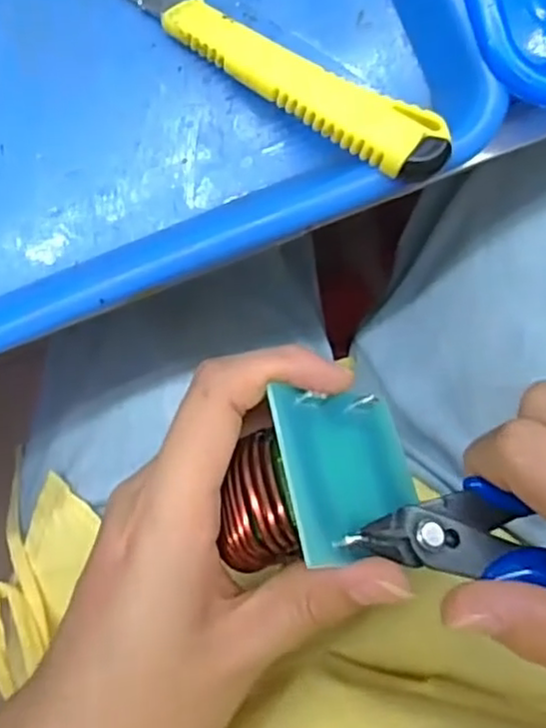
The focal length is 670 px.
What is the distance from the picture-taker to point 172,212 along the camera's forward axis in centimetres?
24.5

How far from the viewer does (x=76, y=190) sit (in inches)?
9.62

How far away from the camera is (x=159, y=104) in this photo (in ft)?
0.79

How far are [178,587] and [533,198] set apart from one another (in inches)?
10.02

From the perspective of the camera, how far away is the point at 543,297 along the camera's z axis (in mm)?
335

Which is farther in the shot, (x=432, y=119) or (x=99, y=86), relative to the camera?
(x=99, y=86)

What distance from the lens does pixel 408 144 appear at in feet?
0.70

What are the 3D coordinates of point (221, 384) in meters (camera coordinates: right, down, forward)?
(-0.014, 0.004, 0.175)

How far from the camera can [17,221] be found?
0.24 m

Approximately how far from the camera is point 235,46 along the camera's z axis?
0.22 m

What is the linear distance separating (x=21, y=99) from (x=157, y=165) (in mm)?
59

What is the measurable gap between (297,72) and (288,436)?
4.97 inches

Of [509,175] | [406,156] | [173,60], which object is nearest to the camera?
[406,156]

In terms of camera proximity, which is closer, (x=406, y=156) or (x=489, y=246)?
(x=406, y=156)

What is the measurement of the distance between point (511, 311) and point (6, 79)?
25.9 centimetres

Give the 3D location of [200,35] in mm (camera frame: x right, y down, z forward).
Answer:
(-26, -118, 224)

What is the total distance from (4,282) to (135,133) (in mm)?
74

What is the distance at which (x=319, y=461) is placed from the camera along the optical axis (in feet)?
0.59

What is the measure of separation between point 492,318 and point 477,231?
46 mm

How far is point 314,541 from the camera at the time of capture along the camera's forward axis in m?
0.17

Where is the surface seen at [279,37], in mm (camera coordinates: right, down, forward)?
(3, -126, 243)

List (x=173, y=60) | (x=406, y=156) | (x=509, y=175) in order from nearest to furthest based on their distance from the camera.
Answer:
(x=406, y=156), (x=173, y=60), (x=509, y=175)
